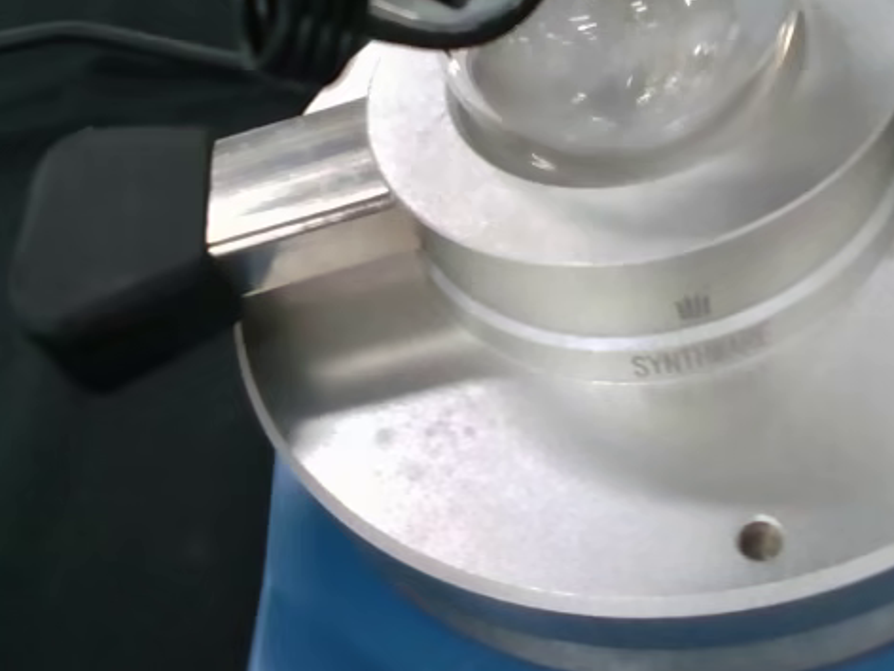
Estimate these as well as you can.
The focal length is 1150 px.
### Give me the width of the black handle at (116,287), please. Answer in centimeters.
About 2.9 cm

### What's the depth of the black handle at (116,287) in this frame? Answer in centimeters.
About 16.7 cm

